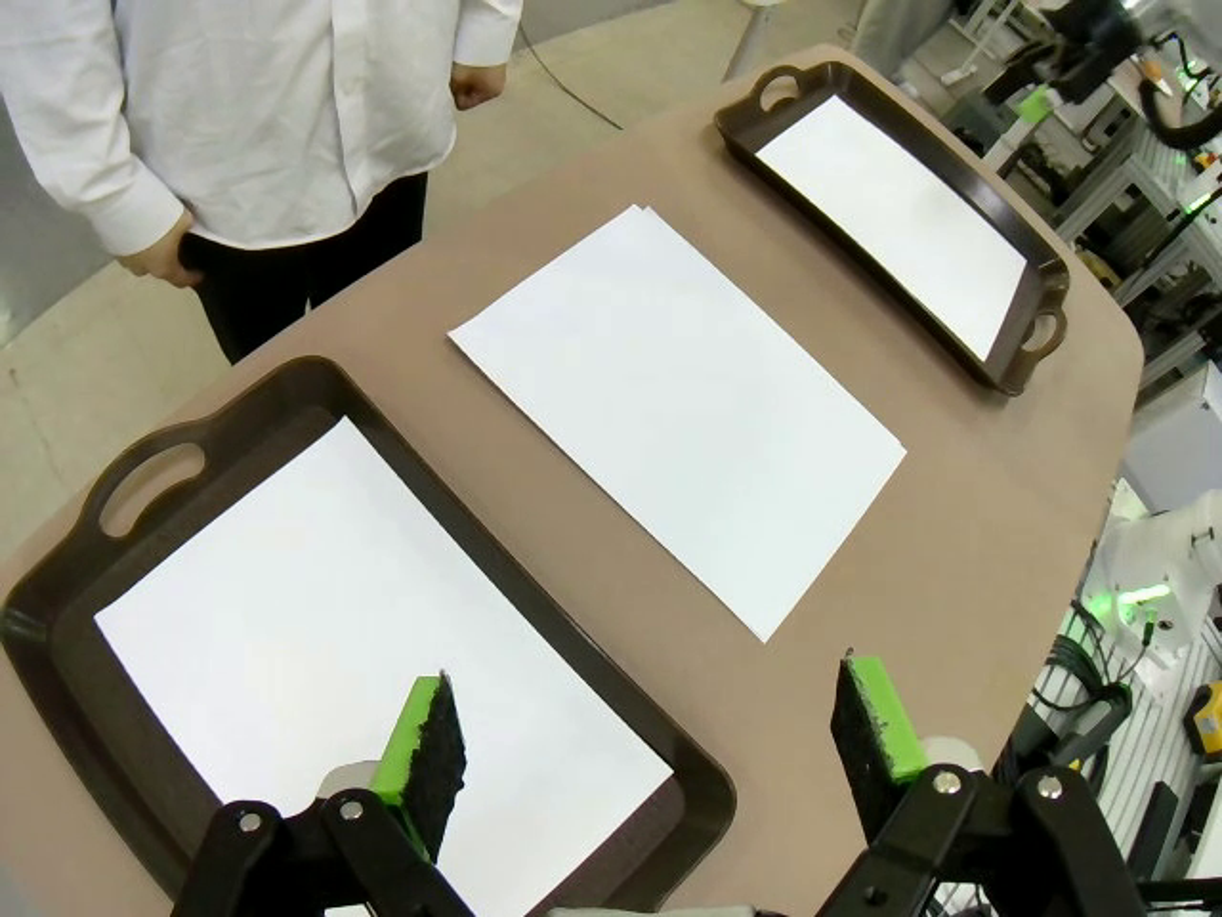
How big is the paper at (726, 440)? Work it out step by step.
True span: about 30.0 cm
Endpoints: (544, 268), (838, 547)
Apparent span = sqrt((838 - 544)^2 + (547 - 268)^2) = 405 px
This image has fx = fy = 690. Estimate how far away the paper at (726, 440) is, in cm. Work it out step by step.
Depth = focal length * true span / apparent span = 690 * 30.0 / 405 = 51.1 cm
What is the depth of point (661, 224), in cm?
55.6
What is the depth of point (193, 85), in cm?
40.2
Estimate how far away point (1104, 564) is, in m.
0.725
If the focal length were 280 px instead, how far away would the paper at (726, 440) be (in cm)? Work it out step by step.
Depth = focal length * true span / apparent span = 280 * 30.0 / 405 = 20.7 cm
